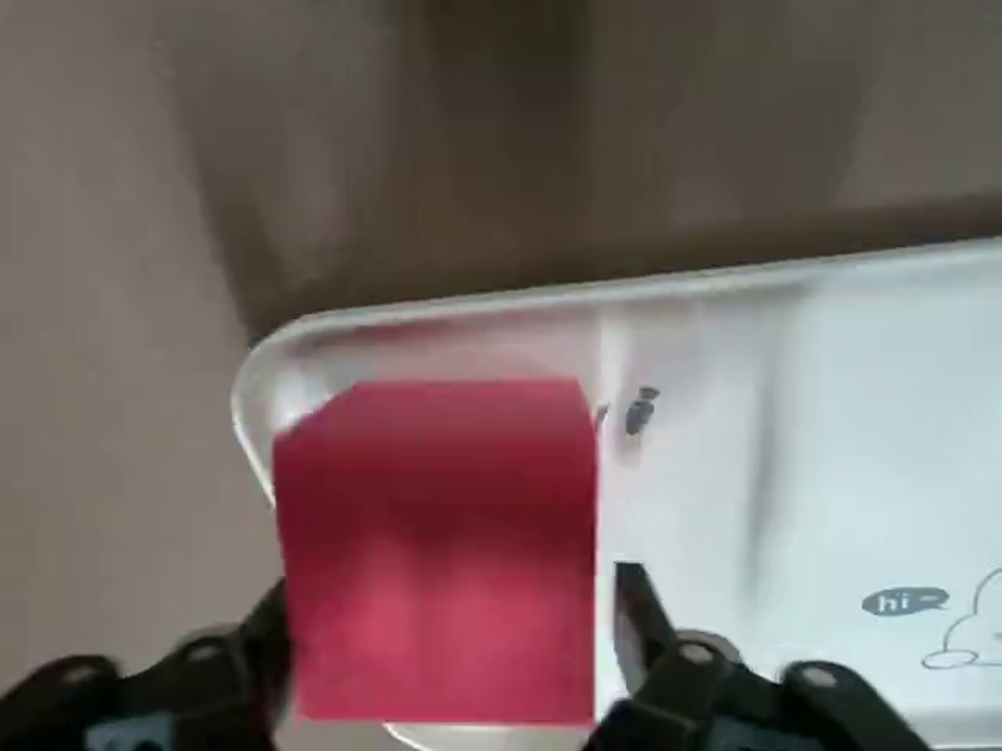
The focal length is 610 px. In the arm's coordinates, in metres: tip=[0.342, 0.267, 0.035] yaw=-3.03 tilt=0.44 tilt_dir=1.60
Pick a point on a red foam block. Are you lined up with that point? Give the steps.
Red foam block: at (439, 542)
Where the gripper would land: (471, 581)
Error right in the picture: about -0.001 m
Error up in the picture: about 0.042 m
Picture right, in the arm's axes = (cos(yaw), sin(yaw)) = (cos(-3.03), sin(-3.03)) = (-0.994, -0.111)
Picture up, in the arm's axes = (-sin(yaw), cos(yaw)) = (0.111, -0.994)
Move = error right * picture right + error up * picture up = -0.001 * (-0.994, -0.111) + 0.042 * (0.111, -0.994) = (0.006, -0.042) m
Target = tip + move = (0.342, 0.267) + (0.006, -0.042) = (0.348, 0.225) m
Length of the move = sqrt(0.006^2 + (-0.042)^2) = 0.042 m
Lined up (within 0.02 m)? 0.042 >= 0.02, so no
